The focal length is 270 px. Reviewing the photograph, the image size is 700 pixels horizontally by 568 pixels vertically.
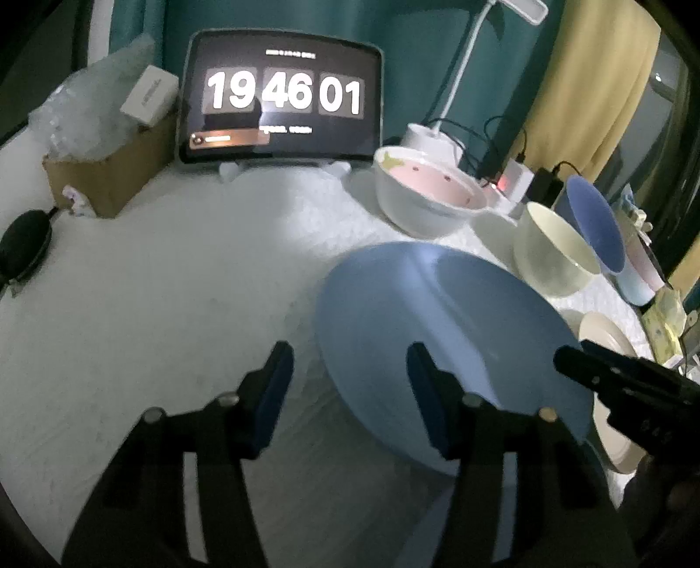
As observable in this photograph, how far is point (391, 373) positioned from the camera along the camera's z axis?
0.148 meters

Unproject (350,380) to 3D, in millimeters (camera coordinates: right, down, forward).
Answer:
(1, 47, 123)

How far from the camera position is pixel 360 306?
0.166 meters

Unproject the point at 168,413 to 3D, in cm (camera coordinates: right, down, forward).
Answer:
(-9.5, 7.0, 10.5)

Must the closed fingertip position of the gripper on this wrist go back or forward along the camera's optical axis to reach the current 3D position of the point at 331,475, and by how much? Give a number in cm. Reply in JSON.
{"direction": "back", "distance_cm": 2.3}

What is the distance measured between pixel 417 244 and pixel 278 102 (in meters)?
0.219

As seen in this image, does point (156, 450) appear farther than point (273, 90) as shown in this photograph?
No

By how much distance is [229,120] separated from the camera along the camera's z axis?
0.754 ft

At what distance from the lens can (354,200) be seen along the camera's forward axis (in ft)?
0.887

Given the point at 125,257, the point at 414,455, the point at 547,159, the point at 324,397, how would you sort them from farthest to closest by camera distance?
the point at 547,159 > the point at 125,257 > the point at 324,397 > the point at 414,455

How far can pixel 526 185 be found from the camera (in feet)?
1.049

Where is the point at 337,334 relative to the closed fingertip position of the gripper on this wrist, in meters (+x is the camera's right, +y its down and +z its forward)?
(-0.005, -0.007, 0.009)

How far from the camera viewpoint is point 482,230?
303 millimetres

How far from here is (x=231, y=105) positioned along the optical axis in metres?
0.224

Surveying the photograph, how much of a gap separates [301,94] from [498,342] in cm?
31.9

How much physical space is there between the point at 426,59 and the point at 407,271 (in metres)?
0.304

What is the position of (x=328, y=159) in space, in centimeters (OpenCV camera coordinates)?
(-2.3, -14.5, 29.4)

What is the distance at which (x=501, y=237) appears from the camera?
30.5 centimetres

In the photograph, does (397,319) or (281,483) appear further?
(397,319)

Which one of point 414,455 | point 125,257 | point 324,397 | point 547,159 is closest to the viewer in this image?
point 414,455

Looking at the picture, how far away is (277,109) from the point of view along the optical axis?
246 mm

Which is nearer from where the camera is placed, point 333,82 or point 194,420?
point 194,420

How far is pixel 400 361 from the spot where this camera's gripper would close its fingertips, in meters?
0.043

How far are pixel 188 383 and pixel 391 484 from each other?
0.396 ft

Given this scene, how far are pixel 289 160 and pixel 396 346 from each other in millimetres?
234

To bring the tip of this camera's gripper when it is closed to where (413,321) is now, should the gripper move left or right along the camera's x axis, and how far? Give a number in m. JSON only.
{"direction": "right", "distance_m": 0.045}

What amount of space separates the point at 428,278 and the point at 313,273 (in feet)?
0.294
